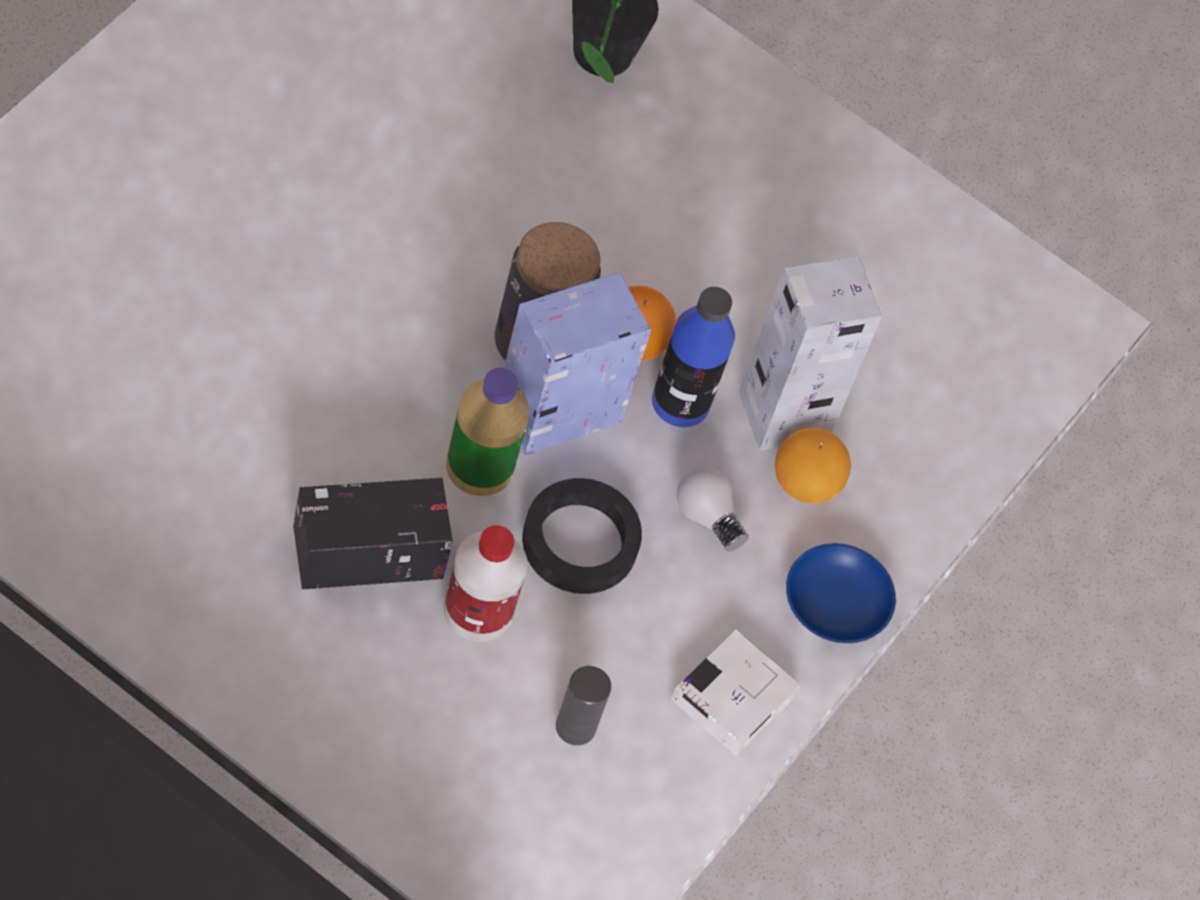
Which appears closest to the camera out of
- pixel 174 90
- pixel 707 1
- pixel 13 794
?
pixel 13 794

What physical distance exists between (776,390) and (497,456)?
0.264 meters

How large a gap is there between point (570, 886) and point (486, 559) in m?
0.289

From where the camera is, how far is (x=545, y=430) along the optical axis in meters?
3.056

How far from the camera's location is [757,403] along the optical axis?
310.5cm

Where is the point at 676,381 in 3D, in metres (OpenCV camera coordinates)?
(0.070, -0.062, 3.064)

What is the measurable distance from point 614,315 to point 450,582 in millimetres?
277

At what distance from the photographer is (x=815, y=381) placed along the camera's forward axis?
9.952 feet

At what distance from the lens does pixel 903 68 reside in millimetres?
4519

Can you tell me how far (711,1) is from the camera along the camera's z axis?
4525mm

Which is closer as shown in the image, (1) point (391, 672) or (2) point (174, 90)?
(1) point (391, 672)

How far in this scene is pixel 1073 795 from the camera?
4011 millimetres

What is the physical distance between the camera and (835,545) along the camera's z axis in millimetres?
3060

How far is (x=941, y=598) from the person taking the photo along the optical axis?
4.118 meters

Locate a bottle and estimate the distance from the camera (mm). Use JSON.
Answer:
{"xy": [488, 434], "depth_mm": 2963}

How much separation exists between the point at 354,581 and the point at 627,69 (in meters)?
0.648

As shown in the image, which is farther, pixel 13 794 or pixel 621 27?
pixel 621 27

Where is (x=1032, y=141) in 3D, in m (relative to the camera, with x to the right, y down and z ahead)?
(0.578, -0.412, 4.492)
